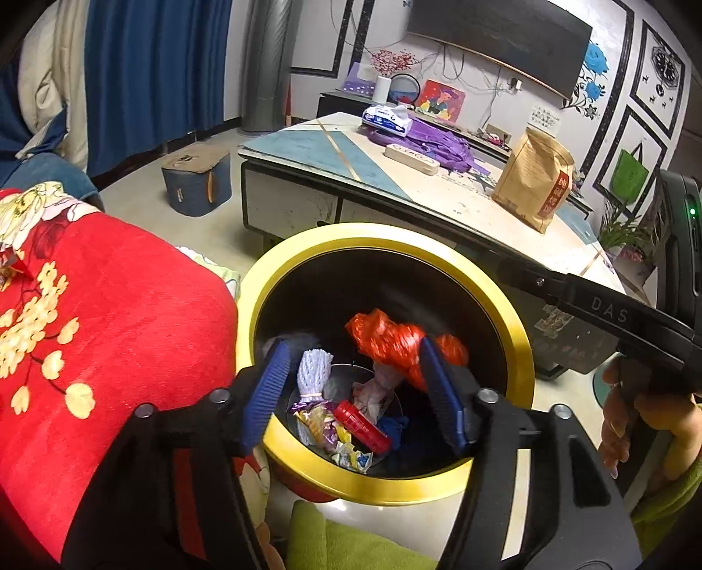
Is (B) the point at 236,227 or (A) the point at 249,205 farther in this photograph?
(B) the point at 236,227

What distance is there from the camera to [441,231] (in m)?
0.571

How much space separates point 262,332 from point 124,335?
13.8cm

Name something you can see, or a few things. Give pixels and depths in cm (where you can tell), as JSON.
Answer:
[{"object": "low table", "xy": [395, 184], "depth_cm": 60.2}, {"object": "blue stool", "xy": [197, 180], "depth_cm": 94.5}, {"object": "purple snack wrapper", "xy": [315, 421], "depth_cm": 32.8}, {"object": "red tube", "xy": [362, 428], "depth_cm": 33.8}, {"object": "red flowered blanket", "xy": [109, 329]}, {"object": "crumpled red plastic bag", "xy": [395, 338]}]

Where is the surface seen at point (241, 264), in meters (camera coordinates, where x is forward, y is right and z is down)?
(0.930, -0.398, -0.056)

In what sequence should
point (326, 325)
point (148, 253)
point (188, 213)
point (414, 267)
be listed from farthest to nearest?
point (188, 213) > point (326, 325) > point (414, 267) > point (148, 253)

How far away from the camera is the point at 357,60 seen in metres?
1.597

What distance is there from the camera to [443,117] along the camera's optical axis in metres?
1.583

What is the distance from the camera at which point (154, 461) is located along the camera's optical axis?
45mm

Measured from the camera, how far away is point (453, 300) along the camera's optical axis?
304 mm

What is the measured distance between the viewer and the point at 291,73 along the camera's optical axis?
1810 millimetres

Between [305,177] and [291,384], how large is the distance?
1.538 feet

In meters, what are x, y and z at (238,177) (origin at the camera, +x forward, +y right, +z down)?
(1.360, -0.632, -0.575)

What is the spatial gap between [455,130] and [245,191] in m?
1.352

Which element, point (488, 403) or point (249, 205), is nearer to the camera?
point (488, 403)

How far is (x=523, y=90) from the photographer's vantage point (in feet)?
4.085

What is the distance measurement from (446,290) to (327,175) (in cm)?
41.3

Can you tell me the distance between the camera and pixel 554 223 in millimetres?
726
